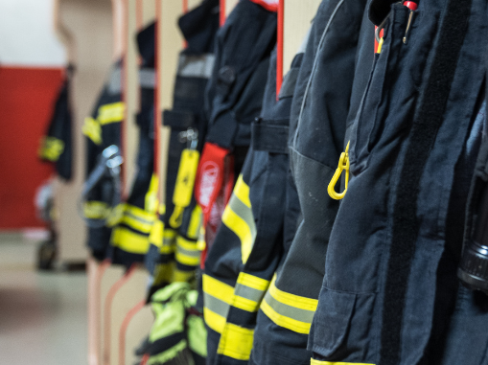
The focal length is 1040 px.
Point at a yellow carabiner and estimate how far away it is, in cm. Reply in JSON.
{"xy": [336, 175], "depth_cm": 107.3}
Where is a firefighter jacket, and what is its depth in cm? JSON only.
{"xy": [250, 240], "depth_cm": 129.2}
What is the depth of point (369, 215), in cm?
99.3
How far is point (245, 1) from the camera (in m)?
1.452
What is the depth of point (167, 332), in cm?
169.7
